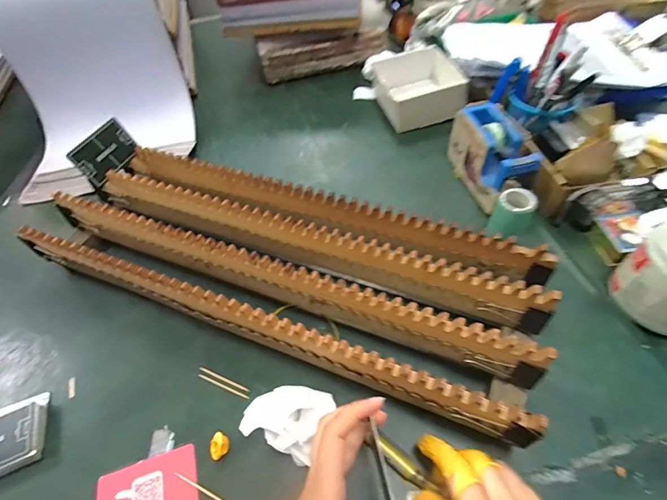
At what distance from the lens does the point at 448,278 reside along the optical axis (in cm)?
36.4

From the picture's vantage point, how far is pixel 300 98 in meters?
0.714

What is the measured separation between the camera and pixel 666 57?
0.590 metres

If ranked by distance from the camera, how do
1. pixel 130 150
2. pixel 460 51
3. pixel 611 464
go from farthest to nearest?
pixel 460 51 > pixel 130 150 > pixel 611 464

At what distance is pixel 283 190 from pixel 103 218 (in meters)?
0.218

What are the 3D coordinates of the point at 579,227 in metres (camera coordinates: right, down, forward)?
(0.324, -0.029, 0.497)

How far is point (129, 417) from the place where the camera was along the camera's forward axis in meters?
0.368

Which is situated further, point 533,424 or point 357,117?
point 357,117

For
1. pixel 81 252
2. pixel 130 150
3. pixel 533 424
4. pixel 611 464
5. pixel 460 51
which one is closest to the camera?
pixel 533 424

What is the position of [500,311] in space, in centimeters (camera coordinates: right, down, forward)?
(16.2, 6.0, 36.7)

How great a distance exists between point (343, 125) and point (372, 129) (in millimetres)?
50

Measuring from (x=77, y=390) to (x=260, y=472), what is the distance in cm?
21.6

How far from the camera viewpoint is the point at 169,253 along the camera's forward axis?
1.452ft

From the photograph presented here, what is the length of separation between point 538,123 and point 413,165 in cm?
18.0

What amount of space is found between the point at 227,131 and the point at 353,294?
449 mm

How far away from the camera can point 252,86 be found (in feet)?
2.530

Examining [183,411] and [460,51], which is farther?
[460,51]

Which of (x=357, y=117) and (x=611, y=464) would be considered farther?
(x=357, y=117)

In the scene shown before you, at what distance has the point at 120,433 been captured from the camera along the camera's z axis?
35.8cm

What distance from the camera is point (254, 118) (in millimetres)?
675

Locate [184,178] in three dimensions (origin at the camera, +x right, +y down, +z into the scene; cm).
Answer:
(-20.0, -9.7, 50.7)

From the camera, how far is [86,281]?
49.0cm

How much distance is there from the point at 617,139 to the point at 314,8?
1.740ft
